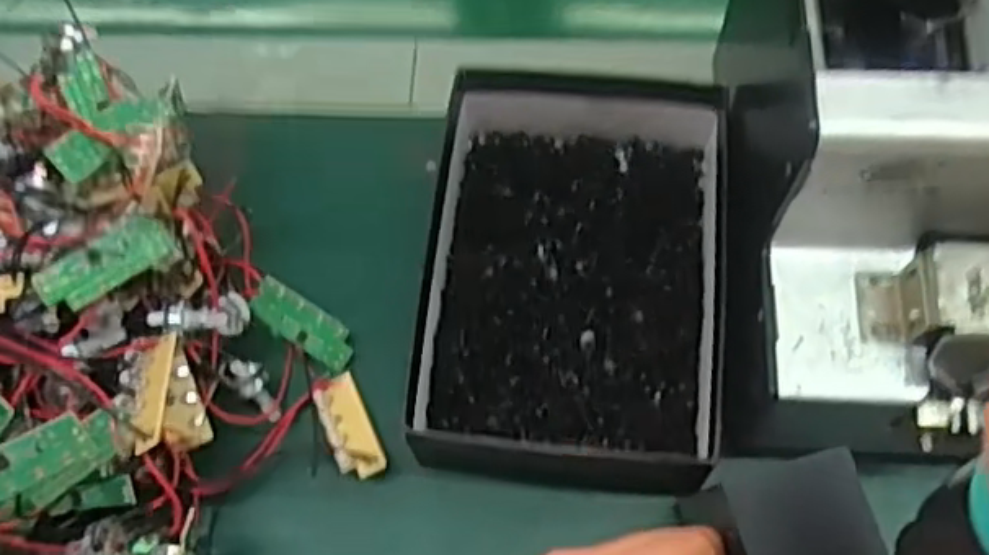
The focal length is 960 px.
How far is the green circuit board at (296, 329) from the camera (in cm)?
39.9
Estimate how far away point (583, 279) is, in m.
0.367
